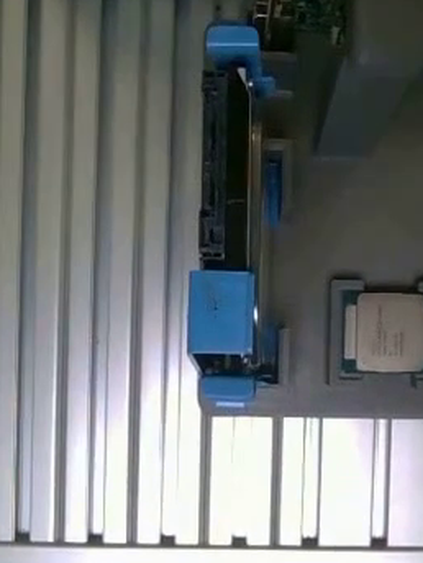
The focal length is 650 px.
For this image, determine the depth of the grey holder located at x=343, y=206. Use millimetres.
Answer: Approximately 360 mm
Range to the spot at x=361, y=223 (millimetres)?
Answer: Approximately 358 mm
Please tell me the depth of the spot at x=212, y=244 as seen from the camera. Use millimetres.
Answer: Approximately 213 mm
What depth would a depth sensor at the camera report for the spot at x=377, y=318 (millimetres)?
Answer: Approximately 339 mm
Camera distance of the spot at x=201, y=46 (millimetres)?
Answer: Approximately 383 mm
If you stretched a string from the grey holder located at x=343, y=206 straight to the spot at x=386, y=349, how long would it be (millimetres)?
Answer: Approximately 83 mm
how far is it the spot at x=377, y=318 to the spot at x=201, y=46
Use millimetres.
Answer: Approximately 181 mm
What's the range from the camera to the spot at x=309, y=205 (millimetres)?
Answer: Approximately 361 mm
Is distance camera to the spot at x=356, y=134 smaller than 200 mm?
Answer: Nope
